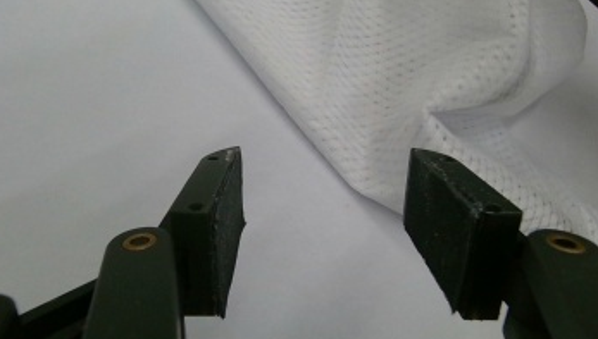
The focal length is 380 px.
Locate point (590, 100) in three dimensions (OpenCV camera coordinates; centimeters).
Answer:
(25.5, -6.0, 33.3)

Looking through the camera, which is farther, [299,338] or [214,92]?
[214,92]

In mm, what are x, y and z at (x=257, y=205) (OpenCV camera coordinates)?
(-20, 17, 177)

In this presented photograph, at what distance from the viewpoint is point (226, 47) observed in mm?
213

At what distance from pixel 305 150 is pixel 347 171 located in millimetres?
25

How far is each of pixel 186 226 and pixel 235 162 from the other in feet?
0.105

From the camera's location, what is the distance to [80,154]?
158 millimetres

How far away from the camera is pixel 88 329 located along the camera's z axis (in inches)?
2.03

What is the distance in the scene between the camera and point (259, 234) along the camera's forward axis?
0.171 m

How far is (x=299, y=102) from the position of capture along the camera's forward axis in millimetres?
211

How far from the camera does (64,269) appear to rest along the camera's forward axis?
137mm

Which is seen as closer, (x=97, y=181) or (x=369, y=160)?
(x=97, y=181)

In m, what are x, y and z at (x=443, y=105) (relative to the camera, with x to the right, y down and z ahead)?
(0.080, -0.035, 0.209)

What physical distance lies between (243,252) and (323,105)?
0.095m

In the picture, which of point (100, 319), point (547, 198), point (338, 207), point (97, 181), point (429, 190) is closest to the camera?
point (100, 319)

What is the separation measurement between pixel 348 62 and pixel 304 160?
6.9cm

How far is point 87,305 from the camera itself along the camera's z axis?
68mm

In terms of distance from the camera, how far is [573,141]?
298 mm

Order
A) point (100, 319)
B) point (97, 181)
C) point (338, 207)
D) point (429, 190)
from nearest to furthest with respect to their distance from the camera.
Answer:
point (100, 319), point (429, 190), point (97, 181), point (338, 207)

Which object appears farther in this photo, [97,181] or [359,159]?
[359,159]

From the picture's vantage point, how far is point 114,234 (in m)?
0.149

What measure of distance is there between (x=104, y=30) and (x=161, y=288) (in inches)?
6.95

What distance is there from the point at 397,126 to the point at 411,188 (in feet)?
0.359
